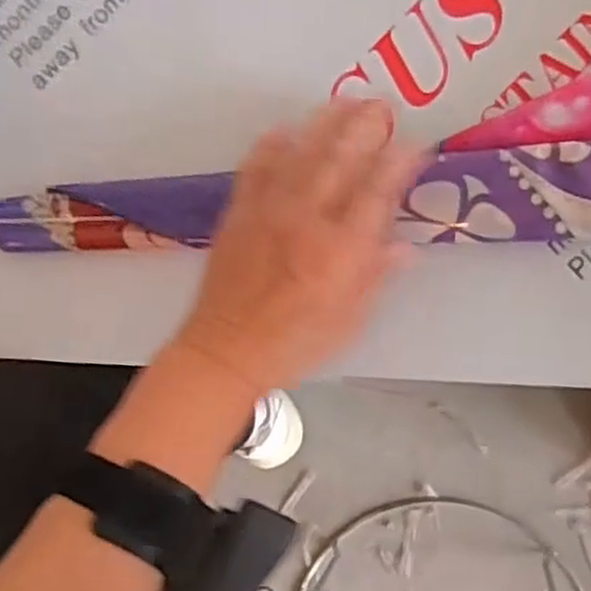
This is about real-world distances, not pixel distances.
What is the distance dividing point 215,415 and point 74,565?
0.084 m

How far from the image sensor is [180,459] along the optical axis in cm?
34.0

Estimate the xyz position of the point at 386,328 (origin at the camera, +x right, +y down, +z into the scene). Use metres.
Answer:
(0.053, 0.019, 0.437)

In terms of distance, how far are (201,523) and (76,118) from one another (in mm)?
259

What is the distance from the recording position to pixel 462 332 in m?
0.433

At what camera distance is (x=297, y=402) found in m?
0.876

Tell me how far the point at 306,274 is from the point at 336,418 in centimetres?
54.5

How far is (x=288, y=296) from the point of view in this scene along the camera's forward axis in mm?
361

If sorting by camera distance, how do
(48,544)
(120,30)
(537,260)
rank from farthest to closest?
(120,30) > (537,260) > (48,544)

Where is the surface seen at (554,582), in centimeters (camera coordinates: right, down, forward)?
(28.8, 32.0, 81.1)

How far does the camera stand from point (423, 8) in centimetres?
42.8

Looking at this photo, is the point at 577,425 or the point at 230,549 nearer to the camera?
the point at 230,549

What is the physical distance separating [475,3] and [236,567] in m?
0.319

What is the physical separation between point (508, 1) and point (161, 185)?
217mm

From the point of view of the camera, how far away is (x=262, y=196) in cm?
38.9

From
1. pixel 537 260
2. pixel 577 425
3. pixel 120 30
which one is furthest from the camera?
pixel 577 425

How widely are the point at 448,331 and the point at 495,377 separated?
0.123ft

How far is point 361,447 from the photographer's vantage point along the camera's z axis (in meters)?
0.883

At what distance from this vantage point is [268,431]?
0.812 meters

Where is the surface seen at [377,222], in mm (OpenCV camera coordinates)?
(40, -35, 374)

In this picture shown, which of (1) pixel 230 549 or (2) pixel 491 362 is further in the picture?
(2) pixel 491 362

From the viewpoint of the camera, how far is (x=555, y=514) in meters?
0.821

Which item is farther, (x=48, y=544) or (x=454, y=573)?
(x=454, y=573)
